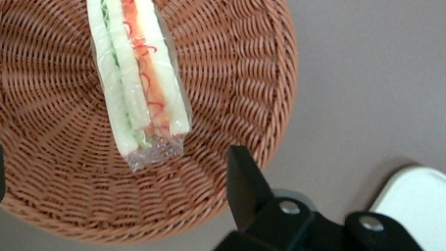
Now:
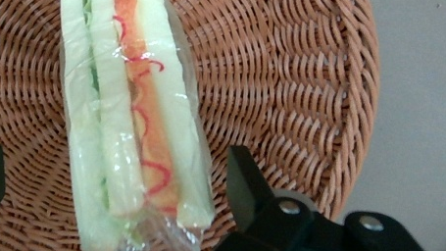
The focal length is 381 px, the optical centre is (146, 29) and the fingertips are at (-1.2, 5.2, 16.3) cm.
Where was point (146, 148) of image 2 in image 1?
[150, 94]
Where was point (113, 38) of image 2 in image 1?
[124, 35]
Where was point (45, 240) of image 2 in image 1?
[83, 184]
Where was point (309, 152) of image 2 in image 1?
[259, 104]
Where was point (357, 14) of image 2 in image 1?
[278, 9]
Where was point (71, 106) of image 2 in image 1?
[103, 76]
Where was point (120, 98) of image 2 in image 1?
[132, 68]
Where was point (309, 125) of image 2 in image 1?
[258, 86]
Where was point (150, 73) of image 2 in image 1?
[149, 53]
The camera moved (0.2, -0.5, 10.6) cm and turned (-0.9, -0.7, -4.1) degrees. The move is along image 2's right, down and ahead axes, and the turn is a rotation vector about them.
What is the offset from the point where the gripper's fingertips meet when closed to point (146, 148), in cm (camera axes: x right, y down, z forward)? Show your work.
Match in image 1: (150, 94)
Lens distortion: small
Without the rotation = (150, 94) rotated by (0.9, 0.7, 4.1) degrees = (150, 88)
Disparity in y = 88 - 148 = -60 px
Pixels from centre = 88 - 29 = 59 px
Depth = (focal length * move down - pixels from centre * move ahead) / disparity = (381 * (-0.5) - 59 * 10.6) / (-60) = (-190.5 - 625.4) / (-60) = -815.9 / (-60) = 13.6 cm
Right of the camera = (x - centre x) * depth / focal length = (146 - 146) * 13.6 / 381 = 0.0 cm
Down from the camera = (y - centre y) * depth / focal length = (148 - 29) * 13.6 / 381 = 4.2 cm
From the fingertips = (right, down, depth) - fingertips = (0.0, 4.2, 13.6) - (-1.2, 5.2, 16.3) = (1.2, -1.0, -2.7) cm
Would the fingertips close on that exact spot? maybe
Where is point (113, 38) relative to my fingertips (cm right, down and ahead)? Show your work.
Match in image 1: (124, 35)
Lens distortion: small, but there's too little parallax to triangulate reliably
Depth ≈ 15.8 cm
Right of the camera = (x - centre x) * depth / focal length = (113 - 146) * 15.8 / 381 = -1.4 cm
Down from the camera = (y - centre y) * depth / focal length = (38 - 29) * 15.8 / 381 = 0.4 cm
From the fingertips = (right, down, depth) - fingertips = (-1.4, 0.4, 15.8) - (-1.2, 5.2, 16.3) = (-0.2, -4.8, -0.5) cm
Would the fingertips close on that exact spot? no
